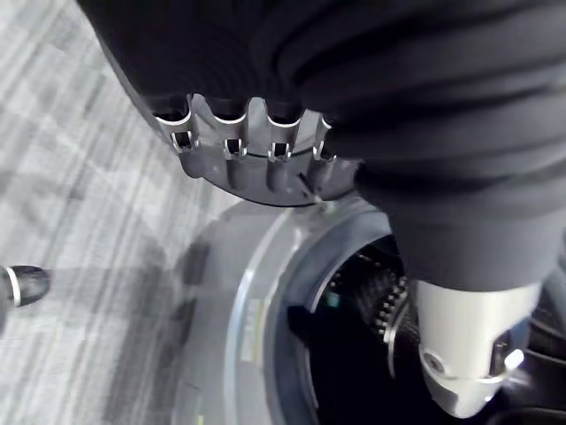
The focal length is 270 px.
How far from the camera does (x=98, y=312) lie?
470mm

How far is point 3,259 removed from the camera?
1.350 feet

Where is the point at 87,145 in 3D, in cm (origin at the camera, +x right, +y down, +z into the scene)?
(-39.2, -14.5, 51.7)

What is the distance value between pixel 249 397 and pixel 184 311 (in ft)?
0.81

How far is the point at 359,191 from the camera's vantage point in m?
0.08

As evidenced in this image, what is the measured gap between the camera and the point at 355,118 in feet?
0.21

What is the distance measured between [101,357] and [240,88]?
558 mm

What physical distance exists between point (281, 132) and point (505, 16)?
148mm

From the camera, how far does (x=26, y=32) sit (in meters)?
0.50

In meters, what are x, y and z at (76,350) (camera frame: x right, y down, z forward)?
(-0.352, 0.212, 0.440)

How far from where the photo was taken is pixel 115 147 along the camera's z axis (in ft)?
1.80

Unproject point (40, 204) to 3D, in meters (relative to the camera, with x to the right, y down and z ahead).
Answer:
(-0.426, -0.027, 0.455)

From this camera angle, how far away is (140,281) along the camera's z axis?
0.52 meters

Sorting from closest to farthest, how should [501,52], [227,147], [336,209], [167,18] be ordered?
[501,52] → [167,18] → [227,147] → [336,209]

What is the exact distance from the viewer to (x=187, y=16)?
2.48 inches

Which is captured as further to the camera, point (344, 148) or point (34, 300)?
point (34, 300)

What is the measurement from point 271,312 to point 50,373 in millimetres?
362

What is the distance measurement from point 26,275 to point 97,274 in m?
0.10

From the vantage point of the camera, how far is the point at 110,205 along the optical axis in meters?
0.52

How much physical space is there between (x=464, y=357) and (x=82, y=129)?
0.67 metres

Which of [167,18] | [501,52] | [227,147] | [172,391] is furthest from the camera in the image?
[172,391]

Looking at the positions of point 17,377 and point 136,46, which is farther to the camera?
point 17,377

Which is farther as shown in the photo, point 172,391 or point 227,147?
point 172,391
